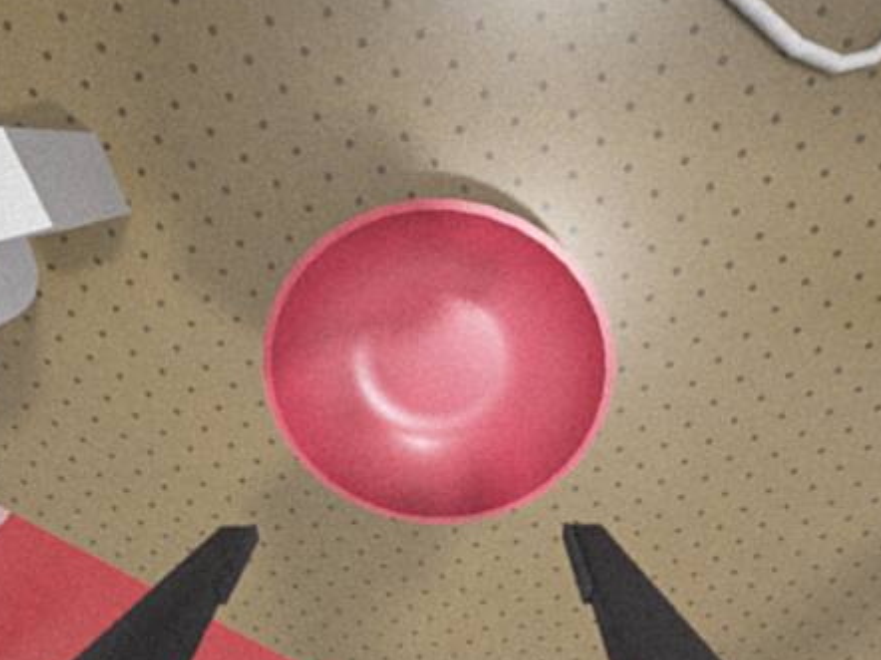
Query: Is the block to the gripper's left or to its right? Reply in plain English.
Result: In this image, the block sits on the gripper's left.
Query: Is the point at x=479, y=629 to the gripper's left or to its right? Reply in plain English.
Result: In this image, the point at x=479, y=629 sits on the gripper's right.
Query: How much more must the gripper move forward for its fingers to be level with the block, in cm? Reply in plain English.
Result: The gripper's remaining advance to be level with the block is 7.3cm.
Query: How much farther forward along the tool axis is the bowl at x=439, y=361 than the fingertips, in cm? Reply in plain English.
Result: The fingertips would draw level with the bowl after a forward move of 11.2cm.
